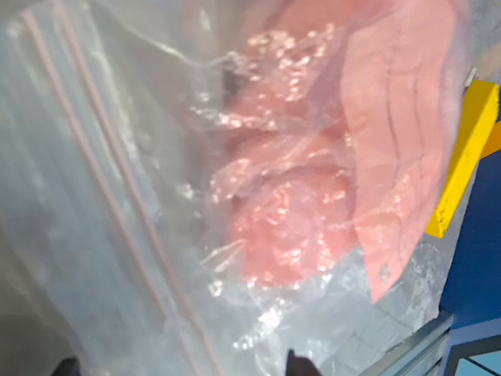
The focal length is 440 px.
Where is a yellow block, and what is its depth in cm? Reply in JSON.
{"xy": [482, 94], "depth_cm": 26.3}
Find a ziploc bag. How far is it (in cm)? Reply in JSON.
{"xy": [262, 223], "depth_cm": 11.2}
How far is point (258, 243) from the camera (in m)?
0.115
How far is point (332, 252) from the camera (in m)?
0.125
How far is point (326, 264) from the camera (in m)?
0.127
